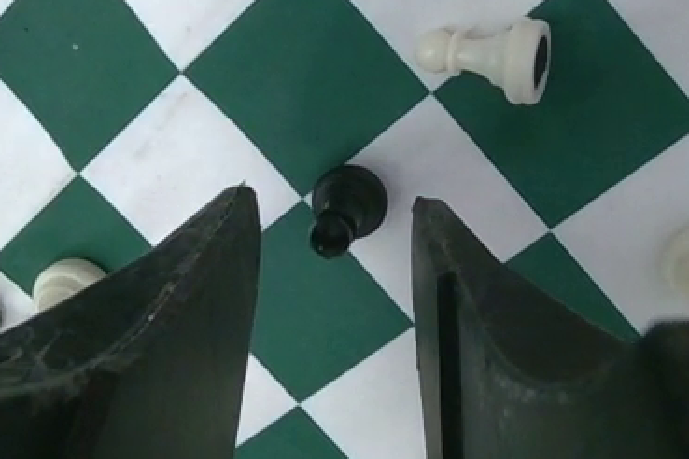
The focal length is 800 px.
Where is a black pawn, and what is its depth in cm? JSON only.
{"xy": [346, 193], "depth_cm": 16.4}
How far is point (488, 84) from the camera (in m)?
0.157
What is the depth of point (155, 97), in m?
0.173
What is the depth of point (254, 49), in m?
0.165
